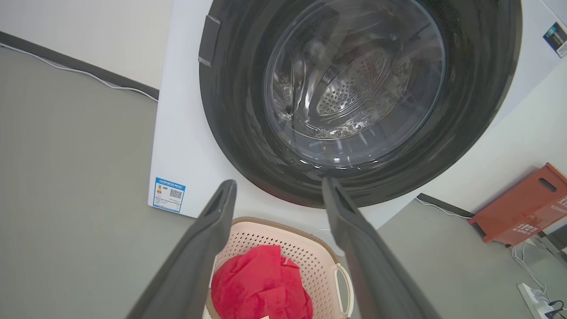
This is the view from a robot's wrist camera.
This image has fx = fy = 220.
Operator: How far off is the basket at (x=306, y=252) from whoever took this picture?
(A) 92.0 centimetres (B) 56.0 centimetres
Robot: (B) 56.0 centimetres
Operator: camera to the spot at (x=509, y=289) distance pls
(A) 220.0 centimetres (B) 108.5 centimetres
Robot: (B) 108.5 centimetres
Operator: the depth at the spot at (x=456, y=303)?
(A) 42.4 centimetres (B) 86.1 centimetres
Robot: (B) 86.1 centimetres
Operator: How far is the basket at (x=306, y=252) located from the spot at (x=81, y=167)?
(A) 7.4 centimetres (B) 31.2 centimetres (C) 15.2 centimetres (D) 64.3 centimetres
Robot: (D) 64.3 centimetres
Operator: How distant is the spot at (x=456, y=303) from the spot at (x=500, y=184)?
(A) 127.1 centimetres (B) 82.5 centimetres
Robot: (B) 82.5 centimetres
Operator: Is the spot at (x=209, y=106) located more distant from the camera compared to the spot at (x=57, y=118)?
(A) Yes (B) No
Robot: (B) No
